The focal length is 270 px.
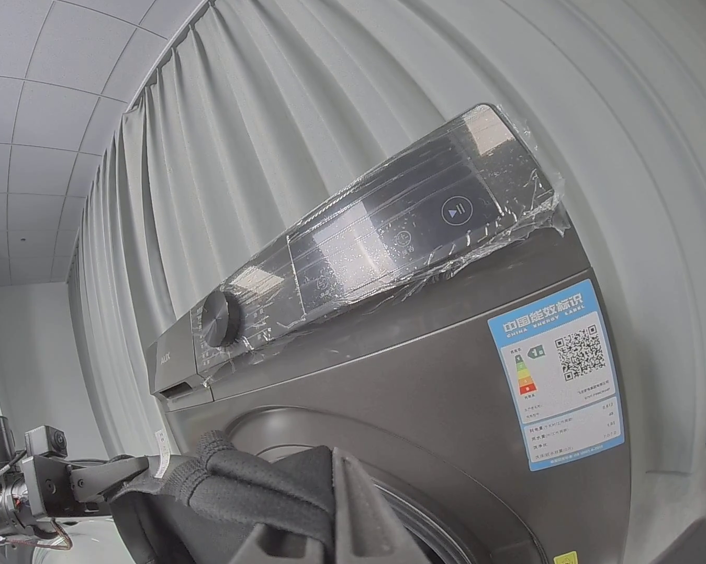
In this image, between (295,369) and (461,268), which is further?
(295,369)

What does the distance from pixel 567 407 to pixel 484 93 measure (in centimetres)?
72.7

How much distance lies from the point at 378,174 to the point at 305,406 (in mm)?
199

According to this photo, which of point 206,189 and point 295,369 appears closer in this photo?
point 295,369

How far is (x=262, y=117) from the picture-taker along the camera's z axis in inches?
34.82

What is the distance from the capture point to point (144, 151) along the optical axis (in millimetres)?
1337

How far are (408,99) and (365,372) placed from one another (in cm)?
76.7

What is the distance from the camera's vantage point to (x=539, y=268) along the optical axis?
143 millimetres

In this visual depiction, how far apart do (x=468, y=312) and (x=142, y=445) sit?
6.292ft

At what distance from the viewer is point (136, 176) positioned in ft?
4.226

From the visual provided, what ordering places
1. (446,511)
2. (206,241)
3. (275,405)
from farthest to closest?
(206,241)
(275,405)
(446,511)

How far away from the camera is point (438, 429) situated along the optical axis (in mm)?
171

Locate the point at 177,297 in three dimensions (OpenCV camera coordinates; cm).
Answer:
(-81.7, 5.9, 111.7)

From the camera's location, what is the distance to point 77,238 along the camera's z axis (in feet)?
7.259

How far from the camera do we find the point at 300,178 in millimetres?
847

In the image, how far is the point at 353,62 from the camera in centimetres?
77.8

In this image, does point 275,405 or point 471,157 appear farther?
point 275,405

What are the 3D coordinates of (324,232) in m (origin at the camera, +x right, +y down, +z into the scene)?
(-0.021, -0.039, 0.209)

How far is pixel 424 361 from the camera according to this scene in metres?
0.174

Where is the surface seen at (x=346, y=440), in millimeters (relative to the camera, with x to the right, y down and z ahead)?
(-4, 138, 214)

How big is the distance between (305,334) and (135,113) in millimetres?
2326

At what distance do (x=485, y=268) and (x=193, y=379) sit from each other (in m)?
0.341

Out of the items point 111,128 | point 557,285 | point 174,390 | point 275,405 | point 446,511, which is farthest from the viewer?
point 111,128
